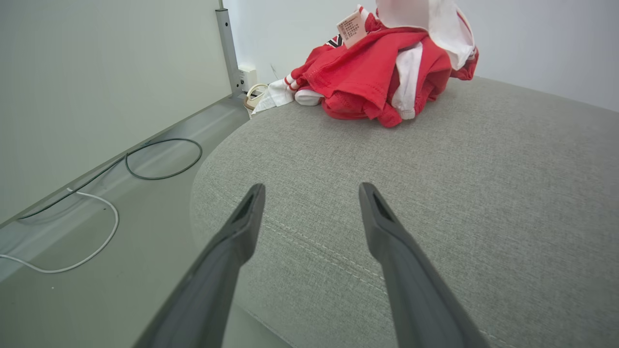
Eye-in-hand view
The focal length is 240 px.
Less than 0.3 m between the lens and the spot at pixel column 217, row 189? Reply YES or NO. YES
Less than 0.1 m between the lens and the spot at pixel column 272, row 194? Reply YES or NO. NO
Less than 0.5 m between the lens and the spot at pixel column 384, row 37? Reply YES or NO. YES
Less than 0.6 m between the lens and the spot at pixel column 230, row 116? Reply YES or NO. NO
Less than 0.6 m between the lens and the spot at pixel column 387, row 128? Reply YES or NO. YES
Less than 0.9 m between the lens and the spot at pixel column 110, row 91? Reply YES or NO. YES
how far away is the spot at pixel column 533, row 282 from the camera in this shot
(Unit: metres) 0.151 m from the camera.
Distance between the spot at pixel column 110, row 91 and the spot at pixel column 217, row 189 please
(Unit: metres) roughly 0.535 m
